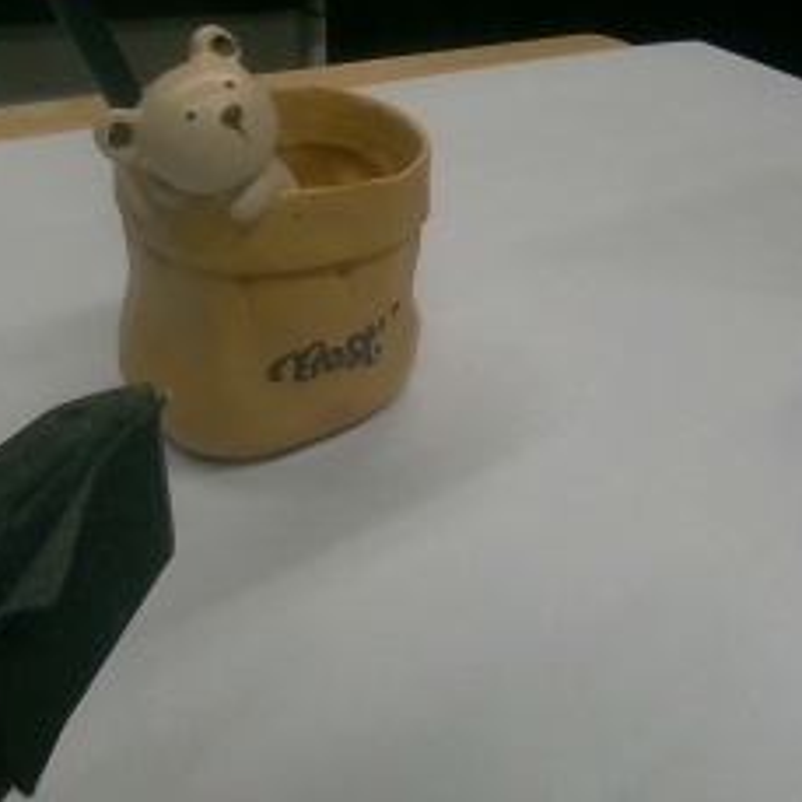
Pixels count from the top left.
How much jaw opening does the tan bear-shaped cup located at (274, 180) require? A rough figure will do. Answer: 0.07 m
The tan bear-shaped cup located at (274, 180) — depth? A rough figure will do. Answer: 0.16 m
